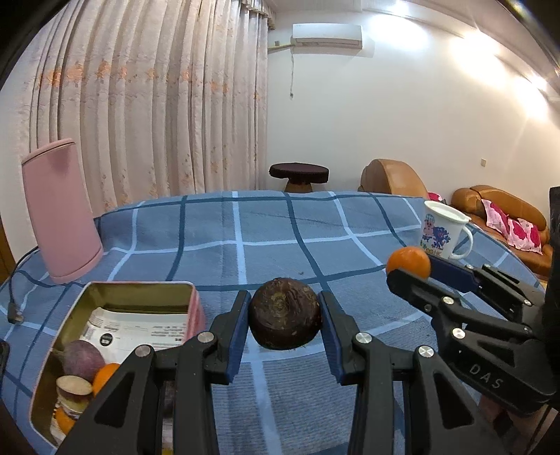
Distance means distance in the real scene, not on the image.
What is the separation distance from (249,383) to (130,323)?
153 mm

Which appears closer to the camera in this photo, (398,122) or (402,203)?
(402,203)

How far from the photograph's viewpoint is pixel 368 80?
1.832 meters

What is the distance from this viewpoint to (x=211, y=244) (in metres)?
0.349

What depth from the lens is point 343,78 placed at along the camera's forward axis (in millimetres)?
1910

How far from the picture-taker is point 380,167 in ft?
4.545

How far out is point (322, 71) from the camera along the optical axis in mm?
1921

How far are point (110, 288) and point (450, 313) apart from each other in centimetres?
30.5

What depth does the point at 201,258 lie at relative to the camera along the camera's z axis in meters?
0.320

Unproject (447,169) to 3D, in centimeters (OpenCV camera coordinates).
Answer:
(208.0, -90.1, 201.6)

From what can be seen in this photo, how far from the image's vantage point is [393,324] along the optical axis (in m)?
0.213

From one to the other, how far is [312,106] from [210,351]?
2698 millimetres

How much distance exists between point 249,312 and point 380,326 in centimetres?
17.7

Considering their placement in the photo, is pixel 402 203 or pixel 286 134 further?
pixel 286 134

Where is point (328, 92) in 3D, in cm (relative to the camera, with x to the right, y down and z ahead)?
(53.8, -173.9, 204.9)

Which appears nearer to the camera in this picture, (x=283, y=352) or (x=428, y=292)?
(x=428, y=292)

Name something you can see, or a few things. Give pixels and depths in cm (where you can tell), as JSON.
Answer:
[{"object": "blue checked cloth", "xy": [273, 237], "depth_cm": 37.7}, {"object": "purple fruit", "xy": [83, 357]}, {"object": "orange fruit", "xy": [105, 376]}, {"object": "pink kettle", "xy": [59, 213]}, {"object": "dark brown round fruit", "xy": [284, 317], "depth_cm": 10.1}, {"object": "open pink tin", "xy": [190, 308], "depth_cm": 16.8}]

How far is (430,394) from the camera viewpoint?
0.140ft
